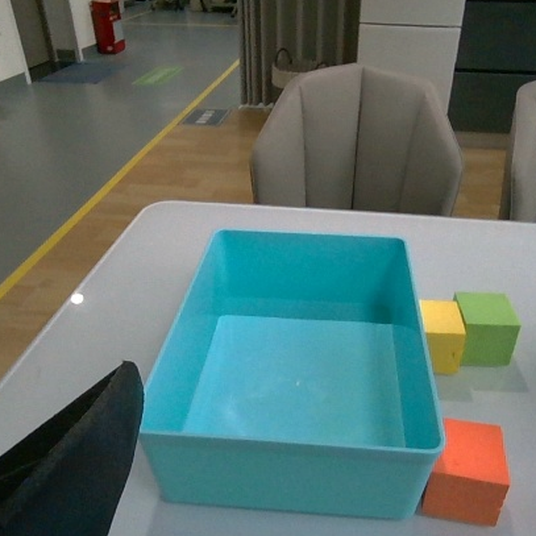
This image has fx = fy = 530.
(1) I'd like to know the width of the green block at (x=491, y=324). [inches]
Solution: 2.2 in.
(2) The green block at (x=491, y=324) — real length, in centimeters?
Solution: 8.3 cm.
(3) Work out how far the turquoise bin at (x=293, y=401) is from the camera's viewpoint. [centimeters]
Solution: 55.4 cm.
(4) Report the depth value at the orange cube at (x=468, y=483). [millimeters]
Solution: 411 mm.
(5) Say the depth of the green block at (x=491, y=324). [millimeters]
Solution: 565 mm.
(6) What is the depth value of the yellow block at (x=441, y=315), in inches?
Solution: 22.8 in.
